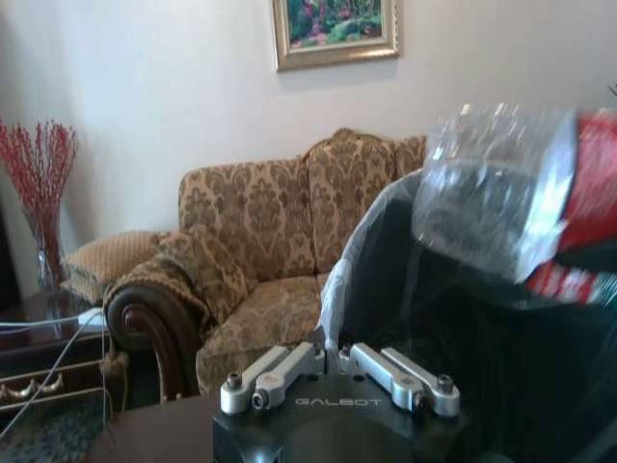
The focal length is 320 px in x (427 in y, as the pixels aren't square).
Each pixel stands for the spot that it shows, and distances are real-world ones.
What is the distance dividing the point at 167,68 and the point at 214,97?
12.44 inches

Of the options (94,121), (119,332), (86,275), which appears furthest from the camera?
(94,121)

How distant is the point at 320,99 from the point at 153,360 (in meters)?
1.502

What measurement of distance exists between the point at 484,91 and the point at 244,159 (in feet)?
5.522

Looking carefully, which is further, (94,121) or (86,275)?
(94,121)

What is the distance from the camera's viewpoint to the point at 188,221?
1760 mm

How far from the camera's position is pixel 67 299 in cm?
169.9

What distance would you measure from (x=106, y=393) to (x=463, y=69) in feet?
8.073

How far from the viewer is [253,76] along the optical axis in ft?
6.653

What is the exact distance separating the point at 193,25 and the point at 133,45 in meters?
0.382

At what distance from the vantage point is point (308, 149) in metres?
2.109

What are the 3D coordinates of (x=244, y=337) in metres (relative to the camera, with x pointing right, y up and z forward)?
(-0.268, -0.304, 1.241)

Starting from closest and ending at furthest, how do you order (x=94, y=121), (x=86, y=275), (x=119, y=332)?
(x=119, y=332), (x=86, y=275), (x=94, y=121)

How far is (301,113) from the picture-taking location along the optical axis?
6.820ft

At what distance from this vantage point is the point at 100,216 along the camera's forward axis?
203.5 cm

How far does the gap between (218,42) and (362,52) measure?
0.926 m

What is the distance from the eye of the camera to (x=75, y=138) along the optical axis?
1.974m

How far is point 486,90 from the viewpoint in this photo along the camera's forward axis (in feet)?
7.072

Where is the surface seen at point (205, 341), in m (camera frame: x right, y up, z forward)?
(-0.429, -0.325, 1.265)

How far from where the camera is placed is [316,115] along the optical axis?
2088 millimetres

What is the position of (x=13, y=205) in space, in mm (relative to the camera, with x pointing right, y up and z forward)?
(-1908, 137, 1995)

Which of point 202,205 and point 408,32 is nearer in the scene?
point 202,205

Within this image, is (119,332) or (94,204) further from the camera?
(94,204)
